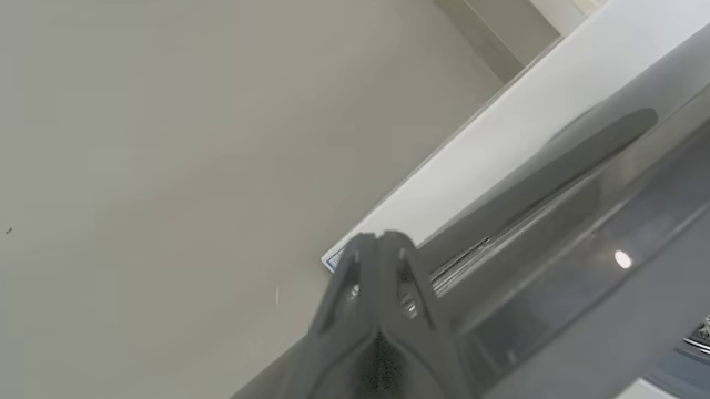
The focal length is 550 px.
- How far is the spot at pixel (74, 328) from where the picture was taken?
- Around 26 inches.
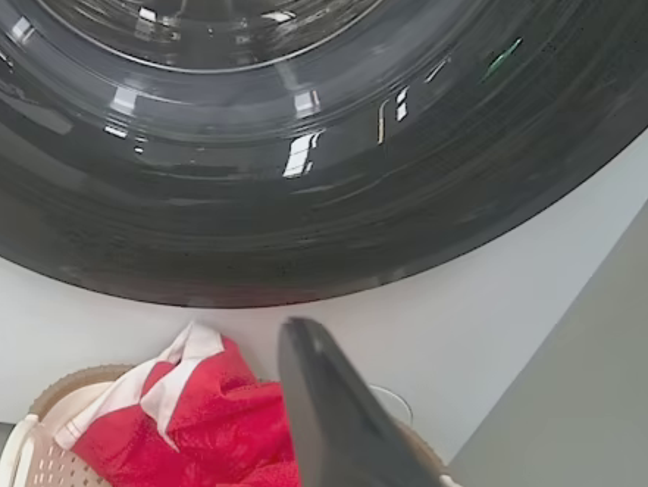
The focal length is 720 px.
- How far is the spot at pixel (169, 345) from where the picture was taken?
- Around 20 inches.
